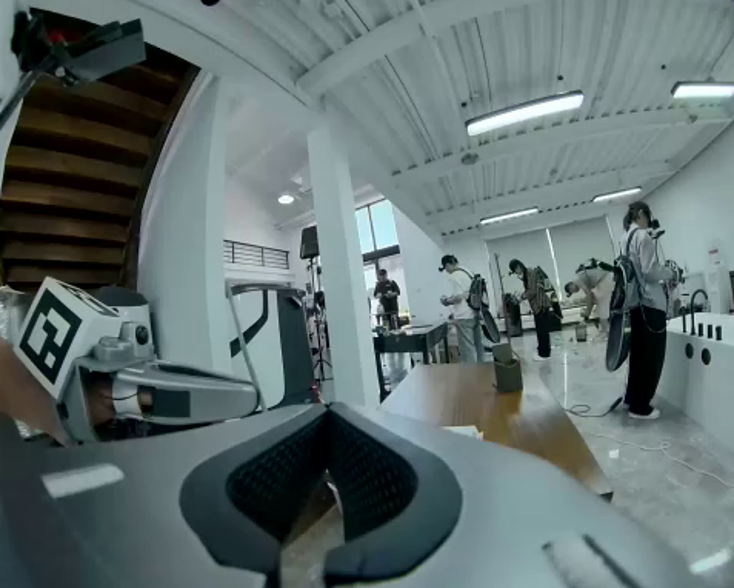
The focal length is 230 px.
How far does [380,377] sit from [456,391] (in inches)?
49.63

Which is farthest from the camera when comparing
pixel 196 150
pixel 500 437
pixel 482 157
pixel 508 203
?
pixel 508 203

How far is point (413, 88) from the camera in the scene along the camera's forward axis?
1661 mm

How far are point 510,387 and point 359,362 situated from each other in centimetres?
91.5

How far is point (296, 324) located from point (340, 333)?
34.4cm

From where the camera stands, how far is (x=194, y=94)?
46.60 inches

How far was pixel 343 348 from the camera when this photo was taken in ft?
5.046

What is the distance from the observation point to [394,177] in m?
3.131

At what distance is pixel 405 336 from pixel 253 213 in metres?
7.275

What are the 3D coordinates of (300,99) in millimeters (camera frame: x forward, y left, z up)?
(1385, 445, 1467)

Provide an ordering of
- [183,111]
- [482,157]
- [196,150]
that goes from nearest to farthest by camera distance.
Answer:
[196,150] → [183,111] → [482,157]

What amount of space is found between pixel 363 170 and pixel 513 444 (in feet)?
9.129

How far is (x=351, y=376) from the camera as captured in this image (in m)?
1.506

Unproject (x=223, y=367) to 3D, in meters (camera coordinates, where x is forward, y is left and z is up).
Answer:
(0.876, 0.619, -0.328)

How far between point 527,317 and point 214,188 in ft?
20.931

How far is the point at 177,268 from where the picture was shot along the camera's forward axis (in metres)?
1.056

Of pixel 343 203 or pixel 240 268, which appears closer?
pixel 343 203

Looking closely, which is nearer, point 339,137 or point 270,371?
point 270,371

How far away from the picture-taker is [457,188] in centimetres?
381.5

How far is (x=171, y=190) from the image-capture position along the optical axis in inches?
47.62

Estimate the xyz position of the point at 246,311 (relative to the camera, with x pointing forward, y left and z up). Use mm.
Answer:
(1334, 751, -115)

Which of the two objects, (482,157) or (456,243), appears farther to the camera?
(456,243)

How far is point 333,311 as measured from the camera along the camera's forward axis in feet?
5.198
